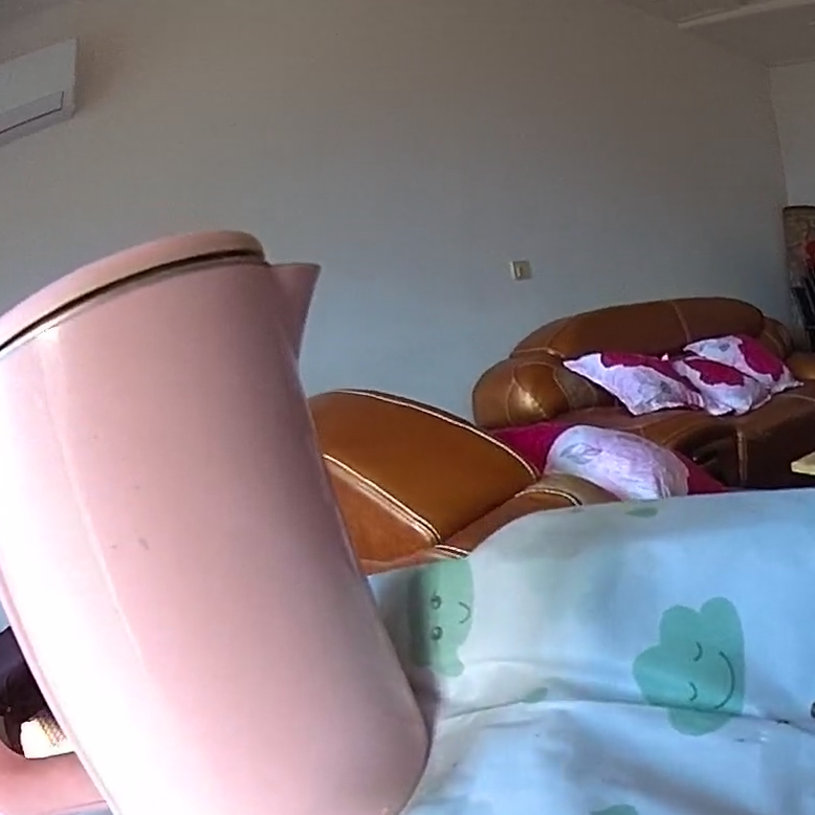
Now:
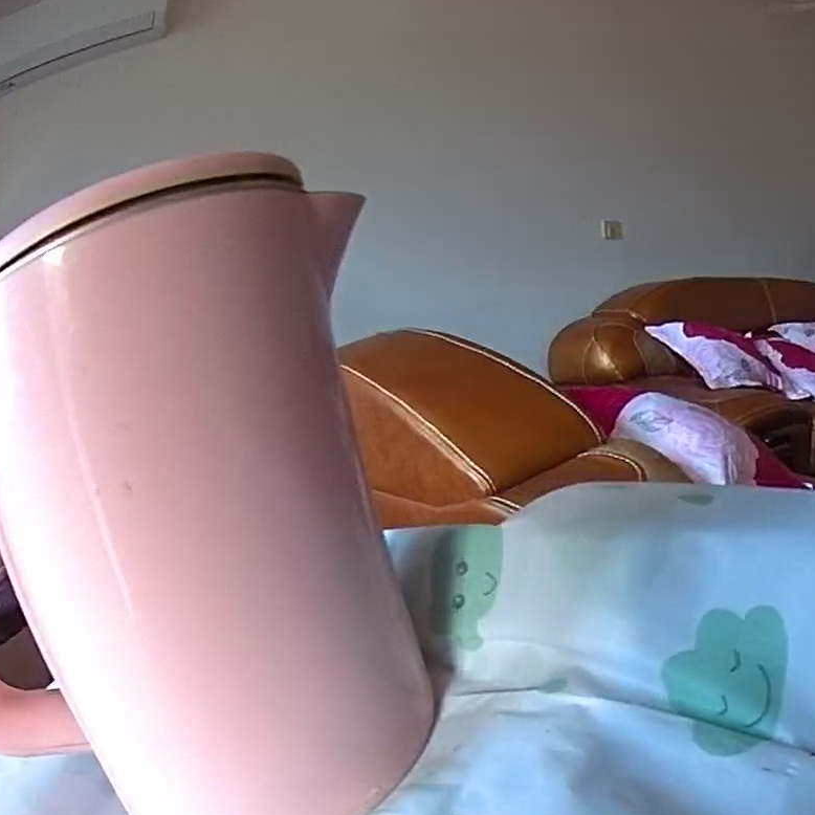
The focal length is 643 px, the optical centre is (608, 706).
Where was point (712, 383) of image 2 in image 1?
[635, 410]
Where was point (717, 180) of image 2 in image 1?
[618, 208]
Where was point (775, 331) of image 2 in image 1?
[691, 350]
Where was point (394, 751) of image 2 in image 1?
[397, 774]
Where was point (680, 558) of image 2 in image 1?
[635, 566]
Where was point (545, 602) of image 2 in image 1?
[518, 622]
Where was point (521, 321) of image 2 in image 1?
[441, 370]
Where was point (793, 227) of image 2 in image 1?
[697, 245]
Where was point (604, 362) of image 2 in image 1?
[528, 402]
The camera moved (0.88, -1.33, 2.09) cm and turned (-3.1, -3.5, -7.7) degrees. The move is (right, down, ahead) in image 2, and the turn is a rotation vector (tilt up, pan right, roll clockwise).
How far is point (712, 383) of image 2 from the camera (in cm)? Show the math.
Match in image 1: (635, 410)
Lens distortion: too large to triangulate
Estimated depth ≈ 197.5 cm
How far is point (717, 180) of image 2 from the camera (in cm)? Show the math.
Match in image 1: (618, 208)
Lens distortion: too large to triangulate
Estimated depth ≈ 229.3 cm
